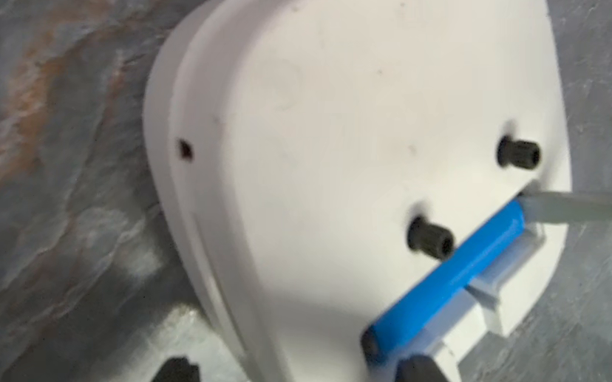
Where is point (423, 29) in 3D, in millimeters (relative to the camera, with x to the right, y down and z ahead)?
(22, -29, 92)

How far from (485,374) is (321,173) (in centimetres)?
14.1

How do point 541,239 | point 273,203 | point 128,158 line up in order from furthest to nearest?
point 541,239 → point 128,158 → point 273,203

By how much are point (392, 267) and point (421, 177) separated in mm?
17

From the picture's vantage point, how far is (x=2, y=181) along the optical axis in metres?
0.09

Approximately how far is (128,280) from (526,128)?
94 millimetres

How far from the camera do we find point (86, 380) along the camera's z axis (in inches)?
4.28

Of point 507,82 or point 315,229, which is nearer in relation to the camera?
point 315,229

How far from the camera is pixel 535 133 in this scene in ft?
0.39

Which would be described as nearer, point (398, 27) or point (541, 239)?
point (398, 27)

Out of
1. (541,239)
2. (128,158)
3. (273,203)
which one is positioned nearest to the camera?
(273,203)

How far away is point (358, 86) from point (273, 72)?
0.057 ft

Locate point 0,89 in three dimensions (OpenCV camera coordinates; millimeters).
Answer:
(-55, -17, 86)

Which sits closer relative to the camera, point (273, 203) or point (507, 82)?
point (273, 203)

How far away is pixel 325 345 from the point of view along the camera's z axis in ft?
0.31

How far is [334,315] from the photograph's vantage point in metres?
0.09

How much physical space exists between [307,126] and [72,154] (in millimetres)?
48

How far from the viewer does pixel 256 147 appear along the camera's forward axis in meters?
0.08

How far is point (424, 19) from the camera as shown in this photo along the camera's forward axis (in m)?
0.09

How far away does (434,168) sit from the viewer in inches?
3.98

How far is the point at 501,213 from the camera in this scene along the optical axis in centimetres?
11.7

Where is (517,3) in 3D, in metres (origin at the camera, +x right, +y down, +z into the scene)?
(0.047, -0.039, 0.107)
